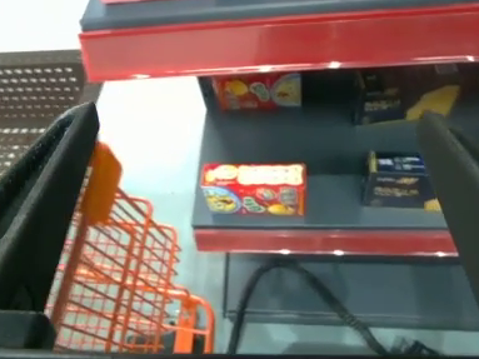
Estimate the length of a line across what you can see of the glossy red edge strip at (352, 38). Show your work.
True size ≈ 4.1 cm
Endpoints: (351, 11), (354, 67)
Size in the image = √((354 − 351)² + (67 − 11)²) = 56 px
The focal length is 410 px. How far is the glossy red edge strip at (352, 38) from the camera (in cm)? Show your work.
Distance from the camera = focal length × true size ÷ size in the image = 410 × 4.1 ÷ 56 = 30.0 cm
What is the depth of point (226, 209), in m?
0.727
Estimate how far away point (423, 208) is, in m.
0.661
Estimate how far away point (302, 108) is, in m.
0.804
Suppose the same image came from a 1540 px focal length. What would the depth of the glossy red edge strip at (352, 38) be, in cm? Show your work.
Distance from the camera = focal length × true size ÷ size in the image = 1540 × 4.1 ÷ 56 = 112.7 cm
